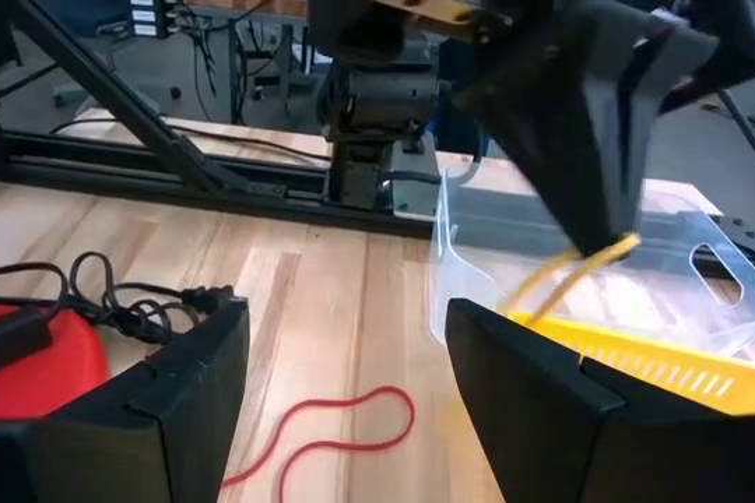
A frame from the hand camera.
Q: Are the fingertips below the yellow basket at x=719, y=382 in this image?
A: No.
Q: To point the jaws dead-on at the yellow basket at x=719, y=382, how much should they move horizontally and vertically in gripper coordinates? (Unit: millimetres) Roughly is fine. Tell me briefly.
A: Move 222 millimeters to the right and 108 millimeters down.
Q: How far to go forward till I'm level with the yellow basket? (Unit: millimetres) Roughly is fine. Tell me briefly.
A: Something like 120 millimeters.
